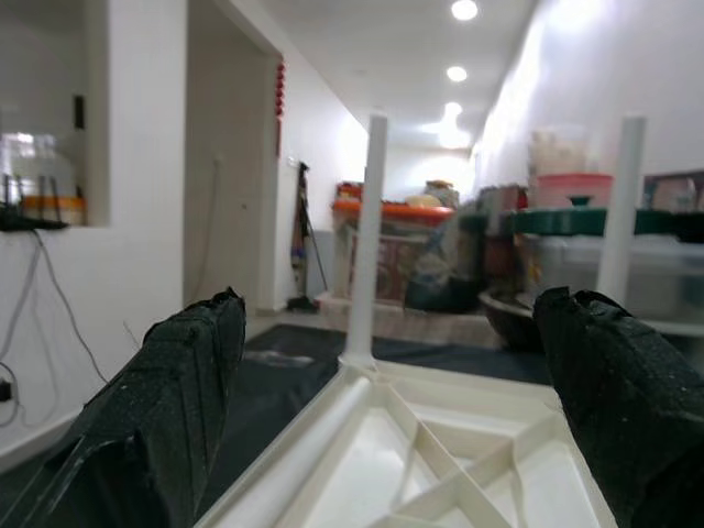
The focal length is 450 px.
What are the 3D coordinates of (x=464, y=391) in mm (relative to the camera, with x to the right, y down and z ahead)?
(152, 177, 605)

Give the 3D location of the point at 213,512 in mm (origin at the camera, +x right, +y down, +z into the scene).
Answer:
(-100, 181, 321)

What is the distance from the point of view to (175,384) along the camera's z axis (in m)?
0.067

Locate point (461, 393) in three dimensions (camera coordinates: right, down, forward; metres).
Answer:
(0.147, 0.179, 0.603)

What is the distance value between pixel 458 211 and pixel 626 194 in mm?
677

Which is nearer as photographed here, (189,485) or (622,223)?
(189,485)

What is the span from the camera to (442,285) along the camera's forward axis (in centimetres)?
123.9

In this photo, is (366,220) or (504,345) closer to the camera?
(366,220)

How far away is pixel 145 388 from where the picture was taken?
0.064m

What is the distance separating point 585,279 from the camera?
81.7 centimetres

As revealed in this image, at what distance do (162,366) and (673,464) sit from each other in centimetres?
7.4

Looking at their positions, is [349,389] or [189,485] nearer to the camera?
[189,485]

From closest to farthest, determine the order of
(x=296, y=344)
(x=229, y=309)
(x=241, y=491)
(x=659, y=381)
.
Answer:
(x=659, y=381), (x=229, y=309), (x=241, y=491), (x=296, y=344)

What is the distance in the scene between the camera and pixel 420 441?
0.478 metres

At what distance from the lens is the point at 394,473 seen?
1.445 feet

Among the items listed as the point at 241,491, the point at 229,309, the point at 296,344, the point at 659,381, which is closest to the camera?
the point at 659,381

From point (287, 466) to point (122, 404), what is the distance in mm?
368

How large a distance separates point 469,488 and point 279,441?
6.93 inches

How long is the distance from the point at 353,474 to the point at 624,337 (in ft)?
1.348

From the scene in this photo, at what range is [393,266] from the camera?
1.278 meters

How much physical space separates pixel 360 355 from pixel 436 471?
0.261 metres

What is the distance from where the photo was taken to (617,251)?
0.563 metres

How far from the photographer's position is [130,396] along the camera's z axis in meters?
0.062
